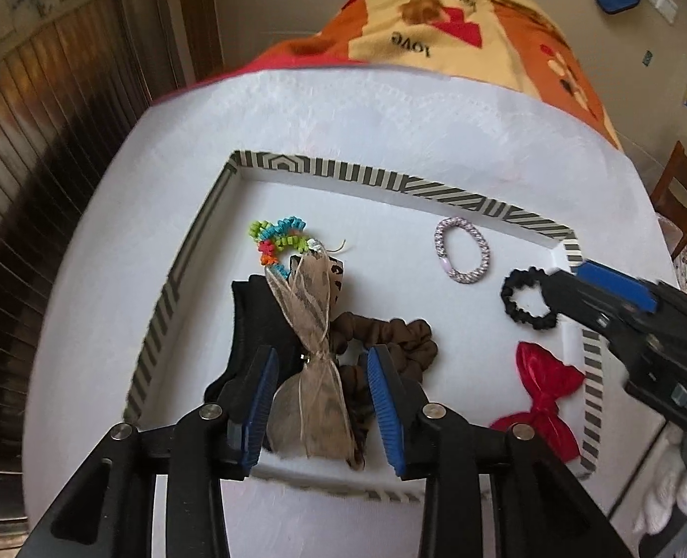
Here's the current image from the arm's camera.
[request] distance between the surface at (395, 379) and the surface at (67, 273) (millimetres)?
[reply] 286 millimeters
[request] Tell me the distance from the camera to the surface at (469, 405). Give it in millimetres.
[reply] 191 millimeters
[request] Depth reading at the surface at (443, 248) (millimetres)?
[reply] 242 millimeters
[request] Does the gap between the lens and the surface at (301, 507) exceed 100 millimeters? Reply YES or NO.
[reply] YES
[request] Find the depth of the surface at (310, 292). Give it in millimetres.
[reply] 165 millimeters
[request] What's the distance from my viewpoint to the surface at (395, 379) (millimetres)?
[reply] 97 millimeters
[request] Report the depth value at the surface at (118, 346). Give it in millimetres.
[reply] 178 millimeters
